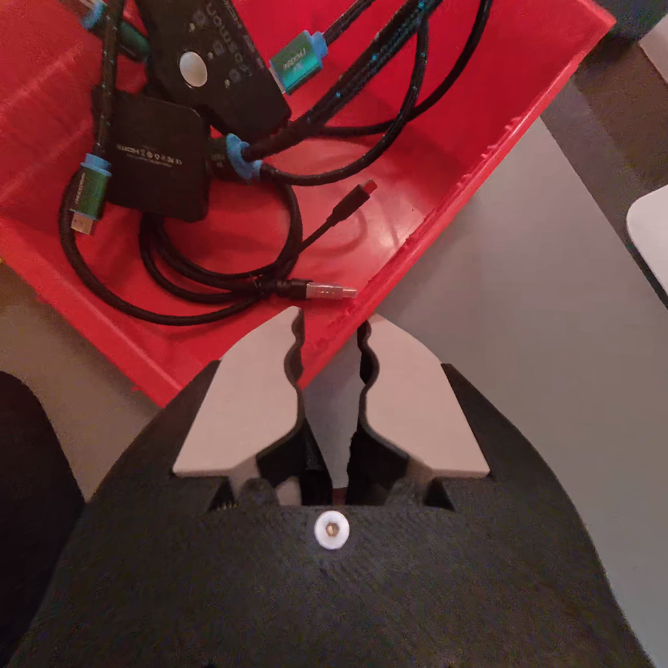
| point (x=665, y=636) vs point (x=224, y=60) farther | point (x=665, y=636) |
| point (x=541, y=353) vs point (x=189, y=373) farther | point (x=541, y=353) |
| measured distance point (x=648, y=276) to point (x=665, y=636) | 25.3 cm |
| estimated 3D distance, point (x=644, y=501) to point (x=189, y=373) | 32.7 cm |
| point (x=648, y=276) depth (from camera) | 23.7 cm |
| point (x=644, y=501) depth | 20.9 cm |
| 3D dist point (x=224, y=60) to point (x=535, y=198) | 24.7 cm |
